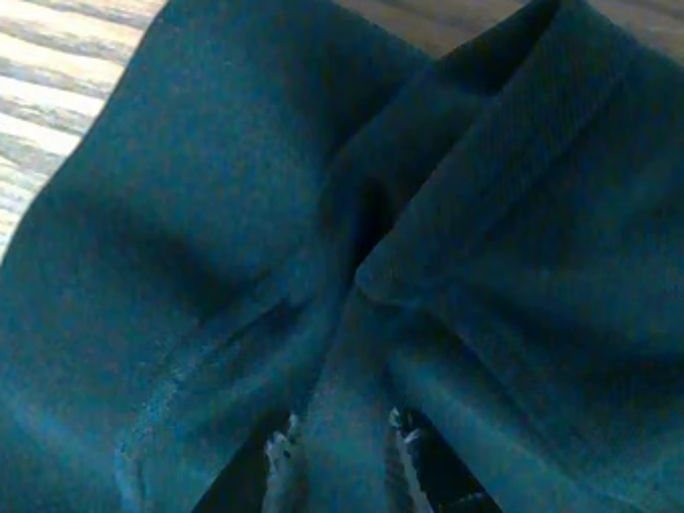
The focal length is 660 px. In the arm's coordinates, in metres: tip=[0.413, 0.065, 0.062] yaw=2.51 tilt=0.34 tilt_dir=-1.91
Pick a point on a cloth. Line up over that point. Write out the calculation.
Cloth: at (355, 228)
Where the gripper would land: (362, 333)
Gap right in the picture ≈ -0.002 m
Gap up in the picture ≈ 0.022 m
Picture right, in the arm's axes = (cos(yaw), sin(yaw)) = (cos(2.51), sin(2.51)) = (-0.807, 0.590)
Picture up, in the arm's axes = (-sin(yaw), cos(yaw)) = (-0.590, -0.807)
Move = gap right × picture right + gap up × picture up = -0.002 × (-0.807, 0.590) + 0.022 × (-0.590, -0.807) = (-0.011, -0.019) m
Target = tip + move = (0.413, 0.065) + (-0.011, -0.019) = (0.402, 0.046) m
Distance to move = √((-0.011)² + (-0.019)²) = 0.022 m
Lined up before the move (within 0.02 m)? 0.022 ≥ 0.02, so no
